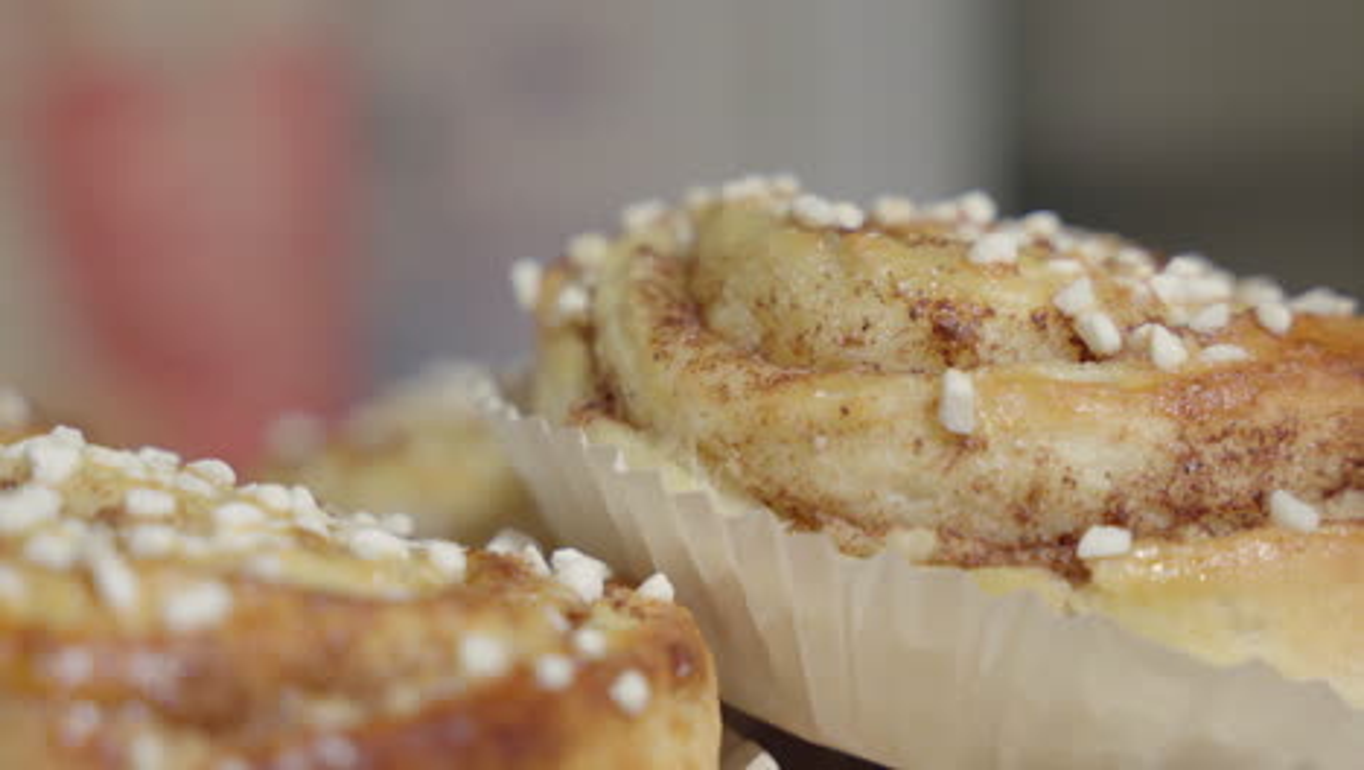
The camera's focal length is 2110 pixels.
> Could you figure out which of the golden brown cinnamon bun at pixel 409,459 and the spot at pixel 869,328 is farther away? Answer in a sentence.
Comparing the spot at pixel 869,328 and the golden brown cinnamon bun at pixel 409,459, the more distant object is the golden brown cinnamon bun at pixel 409,459.
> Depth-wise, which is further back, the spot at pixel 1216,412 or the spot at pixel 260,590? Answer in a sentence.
Looking at the spot at pixel 1216,412 and the spot at pixel 260,590, the one further back is the spot at pixel 1216,412.
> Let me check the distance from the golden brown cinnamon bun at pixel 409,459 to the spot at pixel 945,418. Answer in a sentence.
Measured in 3D, the distance from the golden brown cinnamon bun at pixel 409,459 to the spot at pixel 945,418 is 8.7cm.
